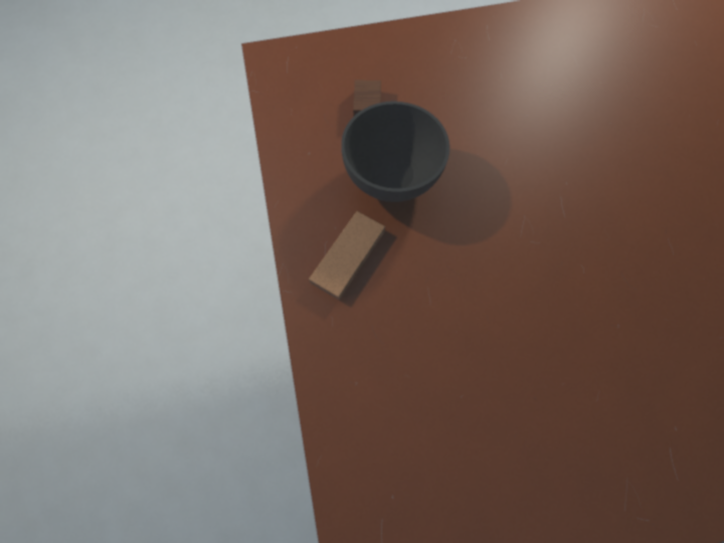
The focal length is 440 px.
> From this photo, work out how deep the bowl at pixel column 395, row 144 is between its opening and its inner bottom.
2.8 inches
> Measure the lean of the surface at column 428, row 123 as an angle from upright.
6°
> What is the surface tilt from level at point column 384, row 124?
67°
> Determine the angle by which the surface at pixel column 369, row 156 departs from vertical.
51°
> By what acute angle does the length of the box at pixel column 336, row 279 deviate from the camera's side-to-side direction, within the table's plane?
58°
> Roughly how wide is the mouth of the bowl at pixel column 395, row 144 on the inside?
5.6 inches
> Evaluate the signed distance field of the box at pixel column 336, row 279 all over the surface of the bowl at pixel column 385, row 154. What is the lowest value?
1.1 inches
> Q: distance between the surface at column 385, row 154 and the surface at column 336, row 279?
8.8 inches
